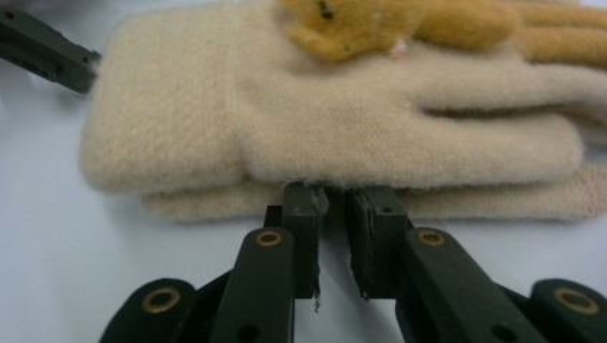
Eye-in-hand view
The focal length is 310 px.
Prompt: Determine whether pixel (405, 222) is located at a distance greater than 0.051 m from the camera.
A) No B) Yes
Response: B)

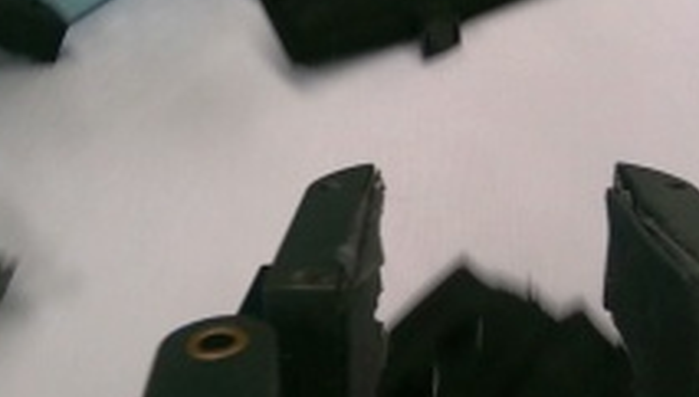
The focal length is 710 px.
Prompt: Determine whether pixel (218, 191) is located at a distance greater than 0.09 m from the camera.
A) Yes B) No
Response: A)

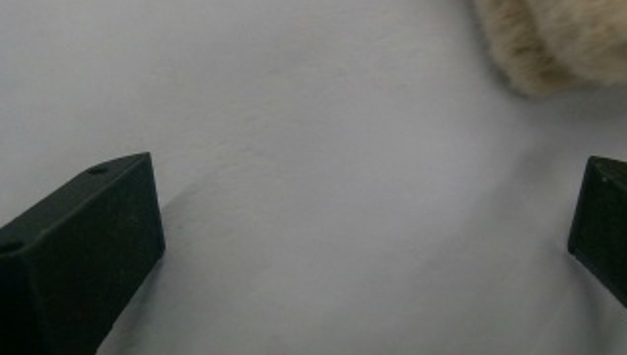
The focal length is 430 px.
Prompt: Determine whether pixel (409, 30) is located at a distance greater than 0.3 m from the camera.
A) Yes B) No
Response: B)

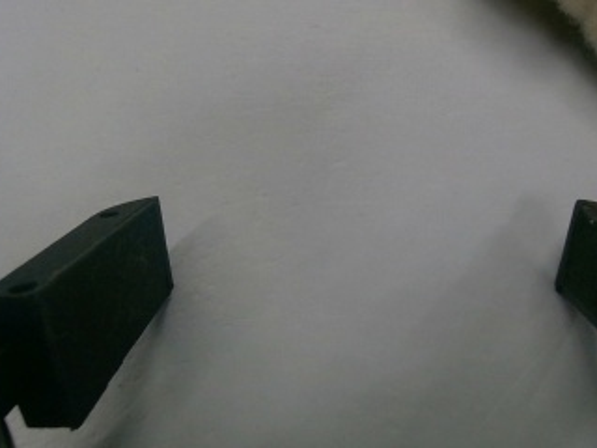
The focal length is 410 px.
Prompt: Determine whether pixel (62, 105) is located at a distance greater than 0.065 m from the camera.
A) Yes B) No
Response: A)

